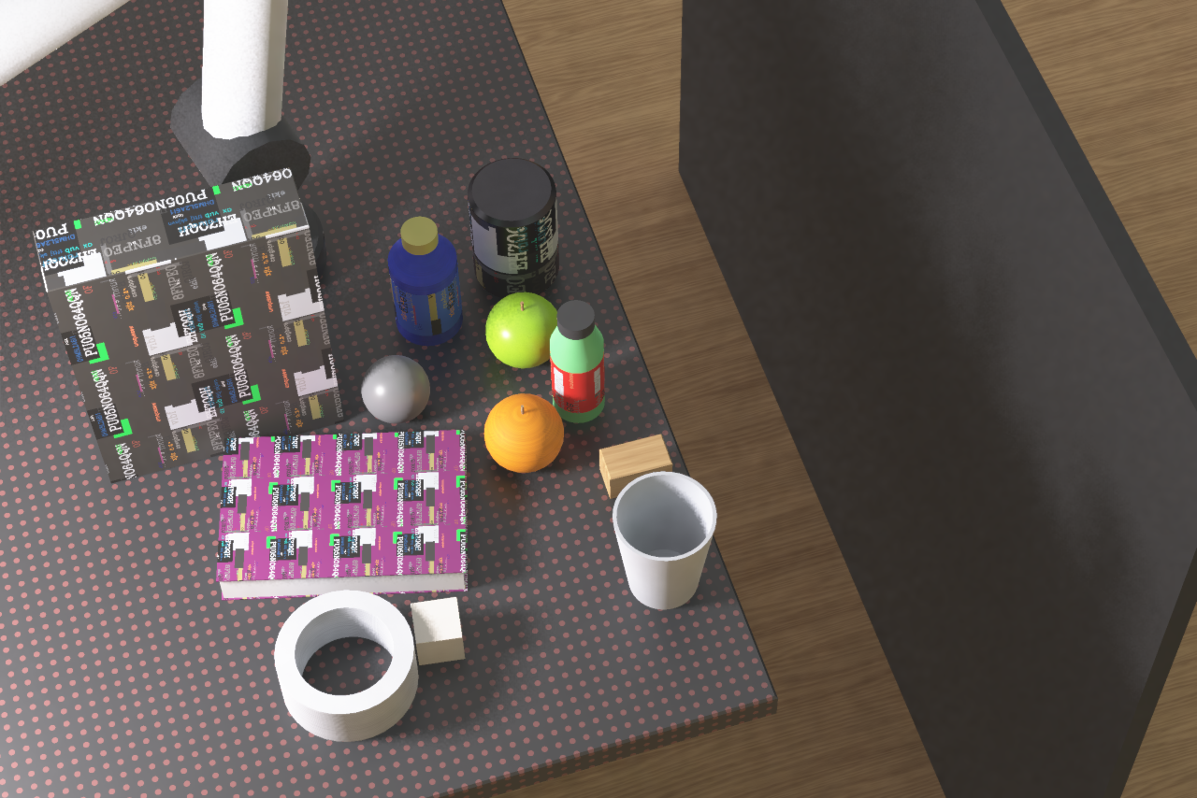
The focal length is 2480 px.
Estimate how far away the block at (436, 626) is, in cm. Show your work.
Real size ~ 4.8 cm
Edges: (433, 600), (442, 661)
Size in the image = sqrt((442 - 433)**2 + (661 - 600)**2) = 62 px
Distance from the camera = focal length * real size / size in the image = 2480 * 4.8 / 62 = 192.0 cm
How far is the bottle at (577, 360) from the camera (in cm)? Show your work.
Real size ~ 4.2 cm
Edges: (551, 362), (603, 360)
Size in the image = sqrt((603 - 551)**2 + (362 - 360)**2) = 52 px
Distance from the camera = focal length * real size / size in the image = 2480 * 4.2 / 52 = 200.3 cm
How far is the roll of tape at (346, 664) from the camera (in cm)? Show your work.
Real size ~ 11.7 cm
Edges: (329, 592), (365, 738)
Size in the image = sqrt((365 - 329)**2 + (738 - 592)**2) = 150 px
Distance from the camera = focal length * real size / size in the image = 2480 * 11.7 / 150 = 193.4 cm
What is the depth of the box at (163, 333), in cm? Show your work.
Real size ~ 19.6 cm
Edges: (69, 357), (321, 295)
Size in the image = sqrt((321 - 69)**2 + (357 - 295)**2) = 260 px
Distance from the camera = focal length * real size / size in the image = 2480 * 19.6 / 260 = 187.0 cm
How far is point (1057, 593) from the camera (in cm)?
227.0
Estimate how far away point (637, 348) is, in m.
2.107
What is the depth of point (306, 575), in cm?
195.3
